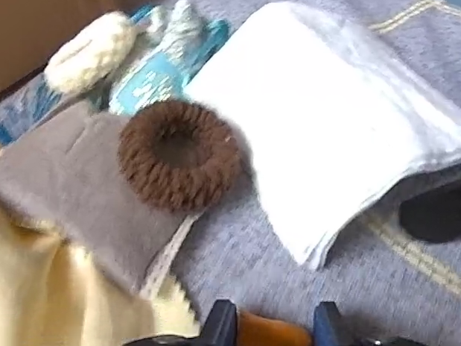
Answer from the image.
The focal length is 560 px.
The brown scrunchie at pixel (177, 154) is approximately 1.6 inches in width.
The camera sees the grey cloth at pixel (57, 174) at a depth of 7.1 inches.
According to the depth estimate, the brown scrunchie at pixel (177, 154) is 7.8 inches from the camera.
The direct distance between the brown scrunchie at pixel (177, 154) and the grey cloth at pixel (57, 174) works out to 1.7 inches.
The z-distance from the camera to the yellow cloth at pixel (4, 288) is 5.9 inches.
